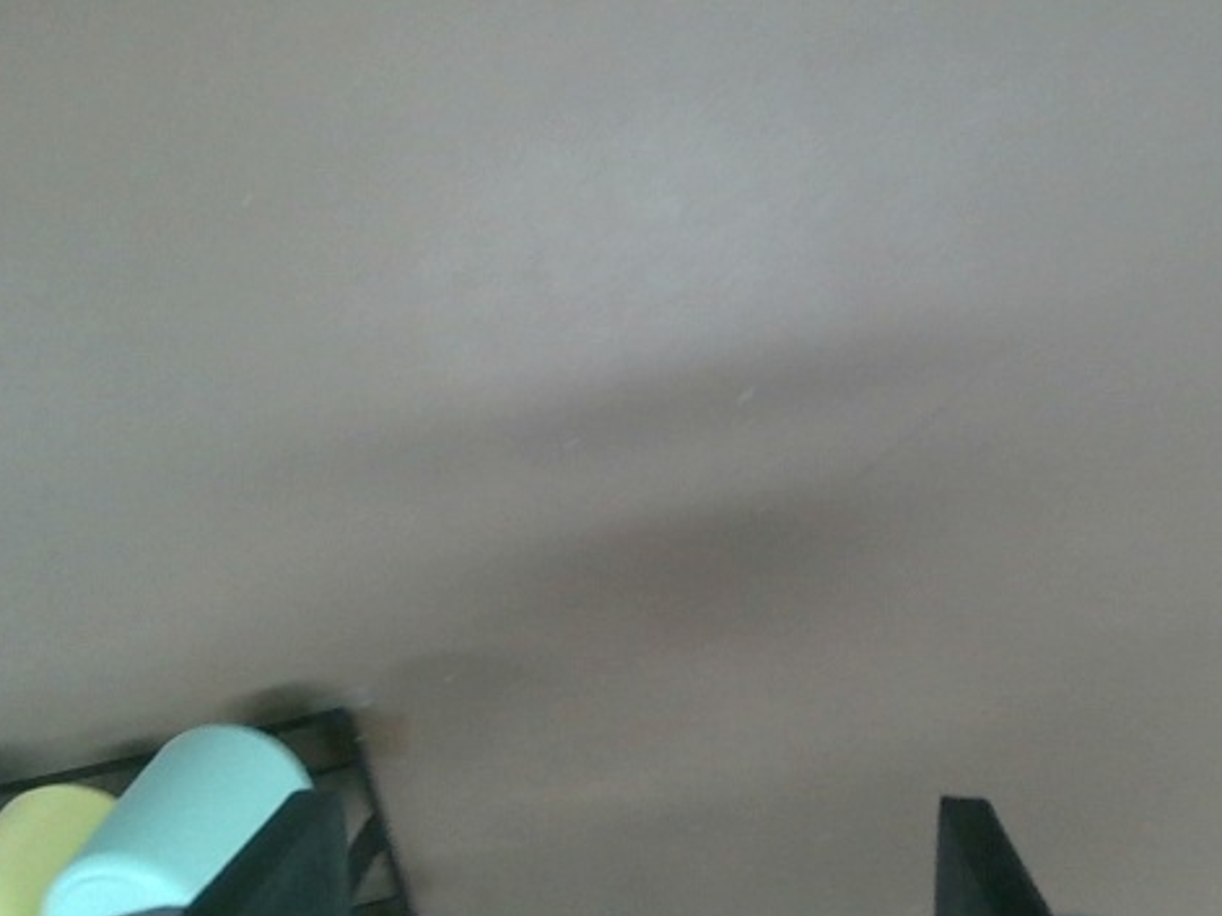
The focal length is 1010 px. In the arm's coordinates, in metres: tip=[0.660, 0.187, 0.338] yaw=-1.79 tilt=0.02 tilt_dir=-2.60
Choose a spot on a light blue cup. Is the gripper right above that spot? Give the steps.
Light blue cup: pixel (219, 779)
Going straight down, the gripper lands at: (680, 485)
Error right in the picture ≈ -0.193 m
Error up in the picture ≈ -0.108 m
Picture right, in the arm's axes = (cos(yaw), sin(yaw)) = (cos(-1.79), sin(-1.79)) = (-0.217, -0.976)
Picture up, in the arm's axes = (-sin(yaw), cos(yaw)) = (0.976, -0.217)
Move = error right * picture right + error up * picture up = -0.193 * (-0.217, -0.976) + (-0.108) * (0.976, -0.217) = (-0.064, 0.212) m
New position = tip + move = (0.660, 0.187) + (-0.064, 0.212) = (0.596, 0.399) m
Length of the move = sqrt((-0.064)^2 + 0.212^2) = 0.221 m
Lined up (within 0.02 m)? 0.221 >= 0.02, so no
